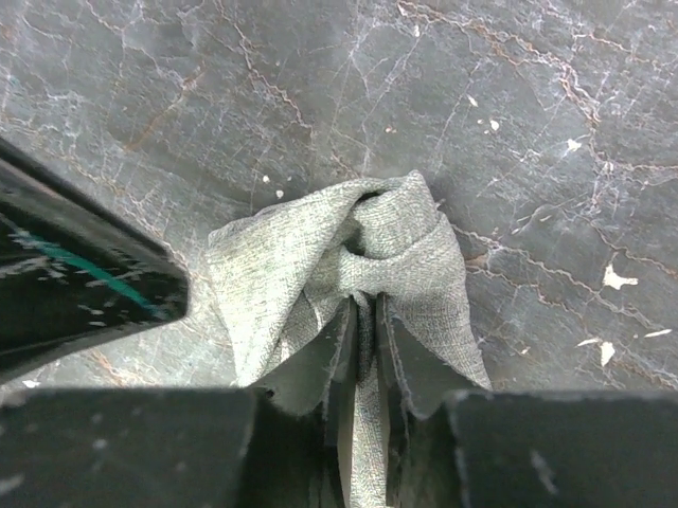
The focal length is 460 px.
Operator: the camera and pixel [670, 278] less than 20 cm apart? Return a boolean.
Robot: True
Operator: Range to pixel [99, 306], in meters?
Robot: 0.108 m
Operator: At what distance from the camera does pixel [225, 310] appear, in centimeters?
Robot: 16.0 cm
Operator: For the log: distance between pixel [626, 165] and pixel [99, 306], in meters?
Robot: 0.156 m
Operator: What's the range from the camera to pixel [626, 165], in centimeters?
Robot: 14.1 cm
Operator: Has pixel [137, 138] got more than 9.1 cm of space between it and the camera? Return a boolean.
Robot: True
